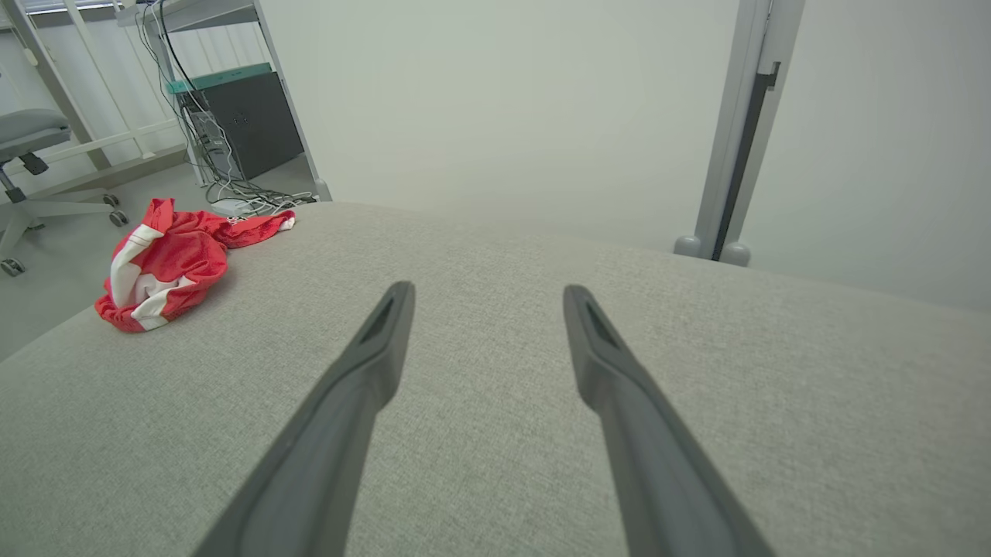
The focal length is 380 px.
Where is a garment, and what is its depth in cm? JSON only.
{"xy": [171, 264], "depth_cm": 34.5}
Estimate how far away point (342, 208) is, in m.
0.58
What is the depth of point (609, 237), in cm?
69.7
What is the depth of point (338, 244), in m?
0.45
